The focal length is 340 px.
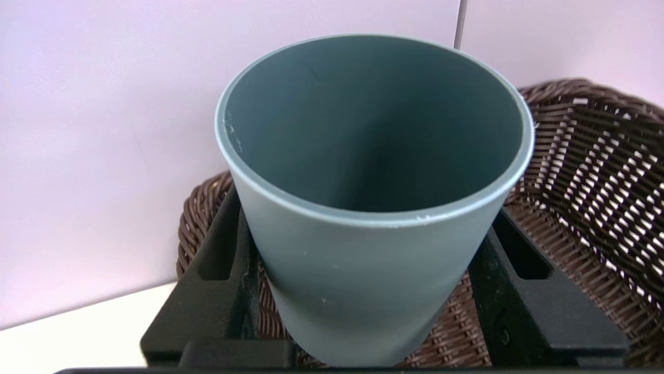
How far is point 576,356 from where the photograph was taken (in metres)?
0.066

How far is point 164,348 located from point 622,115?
28.4 cm

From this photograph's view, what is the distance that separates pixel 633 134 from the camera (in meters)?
0.216

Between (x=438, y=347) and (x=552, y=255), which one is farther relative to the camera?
(x=552, y=255)

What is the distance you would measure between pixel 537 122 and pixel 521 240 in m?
0.192

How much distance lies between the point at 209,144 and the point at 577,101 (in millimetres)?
255

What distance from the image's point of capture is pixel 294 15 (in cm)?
16.5

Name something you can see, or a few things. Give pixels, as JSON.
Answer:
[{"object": "cup", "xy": [363, 270]}]

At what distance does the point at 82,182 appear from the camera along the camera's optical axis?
19.4cm

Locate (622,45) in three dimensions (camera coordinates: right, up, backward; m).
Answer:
(0.208, 0.103, -0.236)

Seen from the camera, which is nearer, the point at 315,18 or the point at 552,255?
the point at 315,18

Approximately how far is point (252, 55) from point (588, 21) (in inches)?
8.48

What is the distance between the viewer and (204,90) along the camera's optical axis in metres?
0.178

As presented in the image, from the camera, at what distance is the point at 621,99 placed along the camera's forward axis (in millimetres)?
220

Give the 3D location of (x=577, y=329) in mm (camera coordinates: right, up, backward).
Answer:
(51, -29, -69)

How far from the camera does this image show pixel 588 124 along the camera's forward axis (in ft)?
0.778

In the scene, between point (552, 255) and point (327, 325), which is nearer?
point (327, 325)

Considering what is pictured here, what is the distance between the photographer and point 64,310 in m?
0.266
